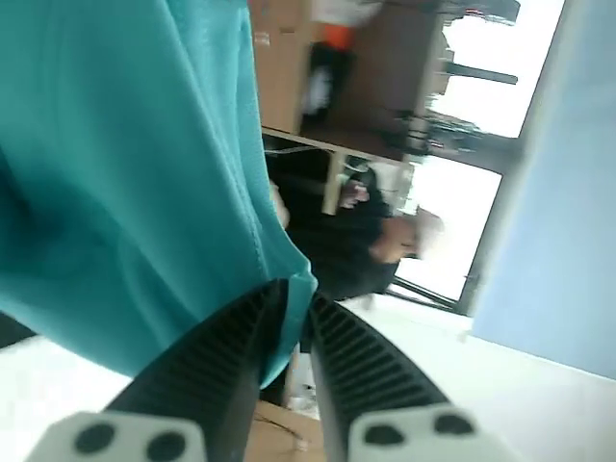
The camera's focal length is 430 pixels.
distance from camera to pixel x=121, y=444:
7.0 cm.
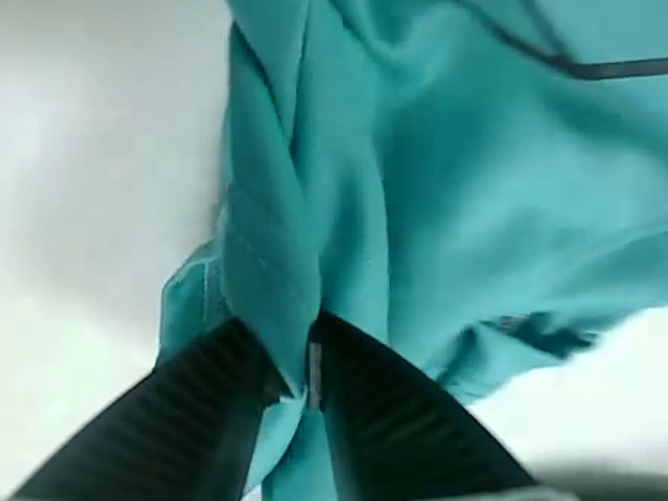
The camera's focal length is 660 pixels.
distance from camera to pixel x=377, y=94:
16.7 cm.
